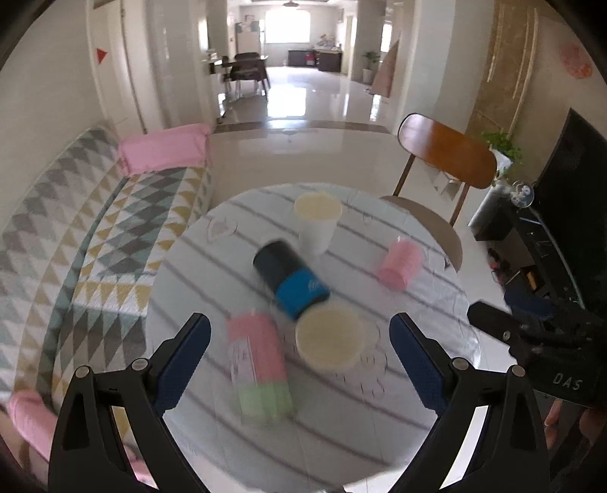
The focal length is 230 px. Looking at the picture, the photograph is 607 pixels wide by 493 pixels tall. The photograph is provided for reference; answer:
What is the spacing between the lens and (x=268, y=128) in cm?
243.9

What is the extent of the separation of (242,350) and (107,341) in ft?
2.38

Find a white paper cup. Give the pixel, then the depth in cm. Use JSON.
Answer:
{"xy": [317, 222], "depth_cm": 32.9}

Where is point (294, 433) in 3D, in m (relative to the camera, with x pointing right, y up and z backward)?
(-0.005, -0.227, -0.223)

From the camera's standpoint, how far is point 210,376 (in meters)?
0.26

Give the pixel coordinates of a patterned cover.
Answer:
[76, 243]

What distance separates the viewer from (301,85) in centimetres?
382.3

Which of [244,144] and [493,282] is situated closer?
[493,282]

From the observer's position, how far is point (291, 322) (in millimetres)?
320

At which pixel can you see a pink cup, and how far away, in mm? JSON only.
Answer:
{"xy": [400, 264], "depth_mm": 325}

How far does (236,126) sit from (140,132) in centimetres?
117.1

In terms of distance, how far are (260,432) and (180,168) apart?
4.294 feet

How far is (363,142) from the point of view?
229.0 cm

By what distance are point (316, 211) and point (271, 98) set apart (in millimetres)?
3822

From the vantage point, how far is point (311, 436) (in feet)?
0.72

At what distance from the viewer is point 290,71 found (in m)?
4.59

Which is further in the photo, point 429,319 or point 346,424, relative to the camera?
point 429,319

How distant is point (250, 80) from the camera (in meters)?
3.43

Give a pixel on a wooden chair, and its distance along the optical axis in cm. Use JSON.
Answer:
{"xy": [444, 159], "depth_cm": 74.4}

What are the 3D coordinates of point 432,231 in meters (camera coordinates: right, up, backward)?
(0.556, 0.077, -0.853)

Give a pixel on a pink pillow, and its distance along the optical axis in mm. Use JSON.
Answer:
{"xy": [165, 150], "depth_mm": 1113}

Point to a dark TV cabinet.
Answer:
(536,245)

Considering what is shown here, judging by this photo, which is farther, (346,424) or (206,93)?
(206,93)
